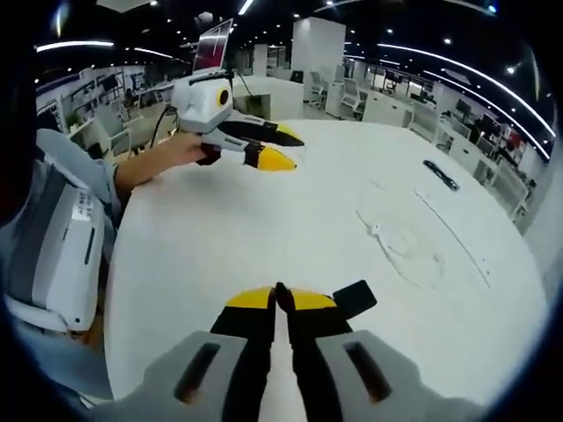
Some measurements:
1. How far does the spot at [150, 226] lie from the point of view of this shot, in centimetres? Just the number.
22.6
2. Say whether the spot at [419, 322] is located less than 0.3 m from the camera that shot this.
Yes.
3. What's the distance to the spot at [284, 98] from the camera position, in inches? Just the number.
70.5
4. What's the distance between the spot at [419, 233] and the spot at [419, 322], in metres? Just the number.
0.154
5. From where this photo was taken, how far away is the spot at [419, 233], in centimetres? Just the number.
24.4
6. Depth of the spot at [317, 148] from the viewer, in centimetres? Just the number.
43.7
